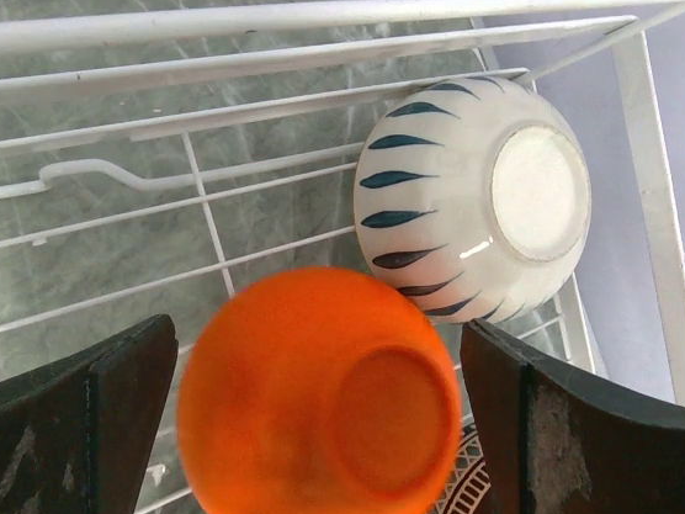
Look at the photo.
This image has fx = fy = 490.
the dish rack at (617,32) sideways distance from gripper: Right: 11.9cm
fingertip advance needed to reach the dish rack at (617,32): 11.9cm
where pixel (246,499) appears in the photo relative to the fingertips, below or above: Below
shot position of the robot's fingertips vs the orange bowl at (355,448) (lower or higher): Higher
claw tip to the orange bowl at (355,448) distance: 4.0cm
